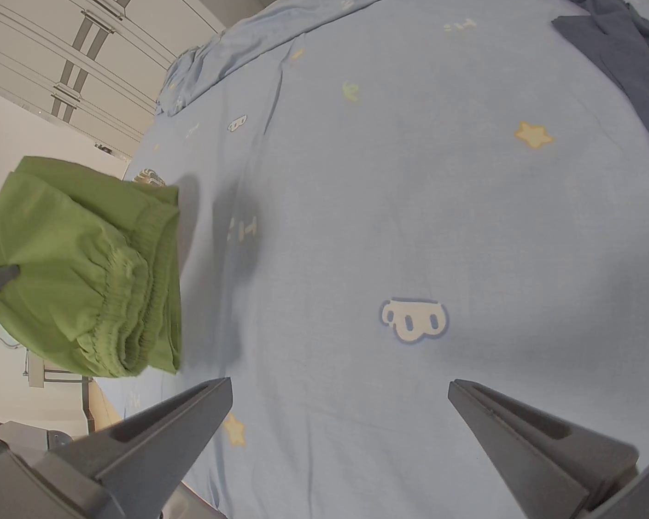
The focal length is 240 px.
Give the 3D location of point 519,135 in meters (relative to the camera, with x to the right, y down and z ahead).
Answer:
(0.176, -0.116, 0.162)

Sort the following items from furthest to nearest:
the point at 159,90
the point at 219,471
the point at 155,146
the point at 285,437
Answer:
the point at 159,90 > the point at 155,146 > the point at 219,471 > the point at 285,437

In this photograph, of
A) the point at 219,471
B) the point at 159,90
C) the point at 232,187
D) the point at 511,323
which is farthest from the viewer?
the point at 159,90

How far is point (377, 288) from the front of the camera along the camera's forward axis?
19.3 cm

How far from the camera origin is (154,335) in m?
0.218

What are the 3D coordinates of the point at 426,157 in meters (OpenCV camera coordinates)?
(0.094, -0.097, 0.202)

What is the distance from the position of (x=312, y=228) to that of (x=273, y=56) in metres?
0.494

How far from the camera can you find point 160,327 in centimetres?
22.5

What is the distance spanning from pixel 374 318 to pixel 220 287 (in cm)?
20.1

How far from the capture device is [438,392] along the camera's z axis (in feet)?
0.480

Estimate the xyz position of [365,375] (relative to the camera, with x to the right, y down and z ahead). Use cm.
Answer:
(3.2, 9.3, 17.7)

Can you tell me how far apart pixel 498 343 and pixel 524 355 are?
2.2cm

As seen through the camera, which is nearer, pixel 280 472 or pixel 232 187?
pixel 280 472

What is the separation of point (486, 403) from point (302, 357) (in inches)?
6.67

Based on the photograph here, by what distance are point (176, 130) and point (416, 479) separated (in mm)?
913

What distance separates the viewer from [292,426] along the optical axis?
0.632 ft

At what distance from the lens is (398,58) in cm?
25.9

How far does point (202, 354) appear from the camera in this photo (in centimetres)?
27.6

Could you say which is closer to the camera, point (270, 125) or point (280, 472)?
point (280, 472)

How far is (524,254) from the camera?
0.465 ft

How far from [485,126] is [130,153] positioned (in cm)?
246.5

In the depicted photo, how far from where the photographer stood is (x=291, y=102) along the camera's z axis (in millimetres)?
334
